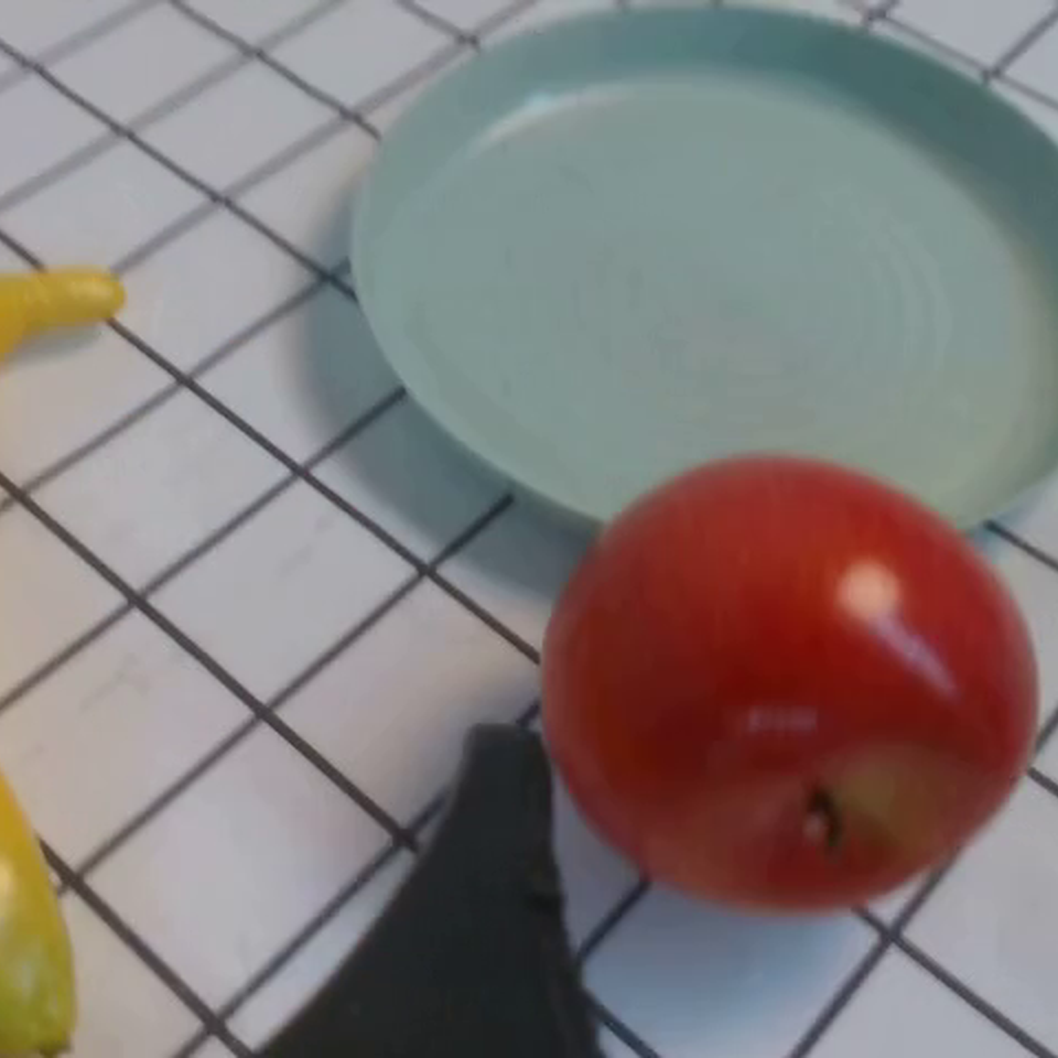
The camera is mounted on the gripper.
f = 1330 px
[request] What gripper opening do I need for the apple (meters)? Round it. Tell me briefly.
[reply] The apple is approximately 0.07 m in width.
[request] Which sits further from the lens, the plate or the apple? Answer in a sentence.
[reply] Of the apple and the plate, the more remote from the camera is the plate.
